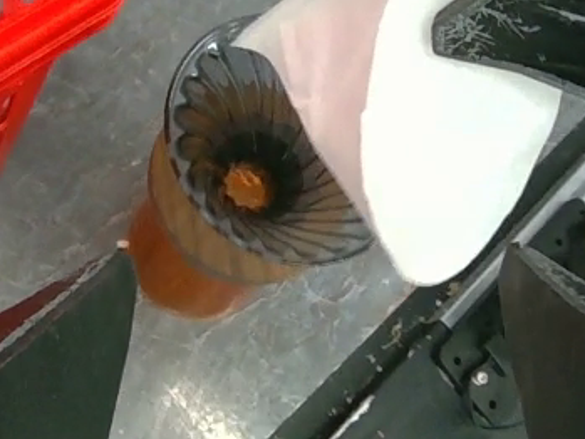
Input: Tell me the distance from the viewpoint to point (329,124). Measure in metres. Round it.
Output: Roughly 0.20 m from the viewpoint.
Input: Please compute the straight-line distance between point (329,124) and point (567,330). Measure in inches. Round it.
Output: Around 4 in, point to point.
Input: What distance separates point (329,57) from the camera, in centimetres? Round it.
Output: 21 cm or so.
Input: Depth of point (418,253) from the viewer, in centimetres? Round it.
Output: It's roughly 20 cm from the lens.
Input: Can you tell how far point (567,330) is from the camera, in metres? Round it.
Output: 0.11 m.
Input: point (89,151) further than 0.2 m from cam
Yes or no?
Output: yes
